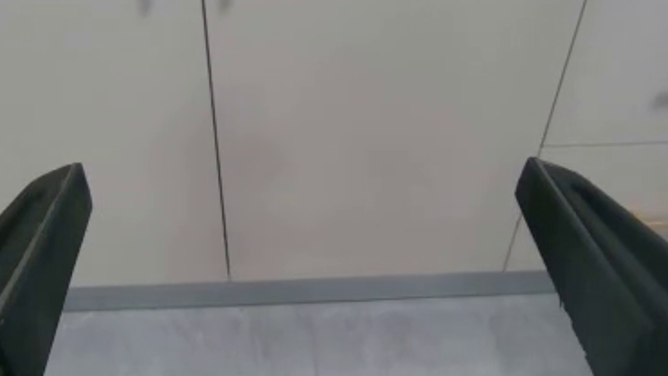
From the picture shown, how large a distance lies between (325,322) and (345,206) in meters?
0.246

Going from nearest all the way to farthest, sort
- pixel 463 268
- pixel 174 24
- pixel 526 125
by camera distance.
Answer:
pixel 174 24
pixel 526 125
pixel 463 268

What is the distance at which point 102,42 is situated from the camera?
0.614 meters

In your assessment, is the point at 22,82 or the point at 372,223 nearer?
the point at 22,82

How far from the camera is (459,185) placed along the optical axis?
0.816 meters

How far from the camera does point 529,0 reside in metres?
0.668

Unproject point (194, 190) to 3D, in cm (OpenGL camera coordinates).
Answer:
(-18.7, -0.3, -75.8)

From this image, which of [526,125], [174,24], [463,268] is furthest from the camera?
[463,268]

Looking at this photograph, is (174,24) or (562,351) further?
(562,351)

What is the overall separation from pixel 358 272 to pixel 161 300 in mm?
333

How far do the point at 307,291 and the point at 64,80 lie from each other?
1.728 ft

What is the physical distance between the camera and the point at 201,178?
0.747 meters

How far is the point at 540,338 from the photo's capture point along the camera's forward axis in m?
0.959

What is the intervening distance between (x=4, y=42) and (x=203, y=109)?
22.7 cm

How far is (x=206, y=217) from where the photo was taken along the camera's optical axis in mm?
790

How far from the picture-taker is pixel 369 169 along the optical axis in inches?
30.58

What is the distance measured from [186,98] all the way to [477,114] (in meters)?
0.356

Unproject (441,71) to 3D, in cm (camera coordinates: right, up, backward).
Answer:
(12.1, 13.6, -70.4)

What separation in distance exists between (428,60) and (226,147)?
0.262 meters

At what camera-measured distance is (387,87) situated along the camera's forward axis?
70.6 centimetres

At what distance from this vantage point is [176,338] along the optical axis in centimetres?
91.2

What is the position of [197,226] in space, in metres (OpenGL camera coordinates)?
(-0.192, -0.054, -0.797)
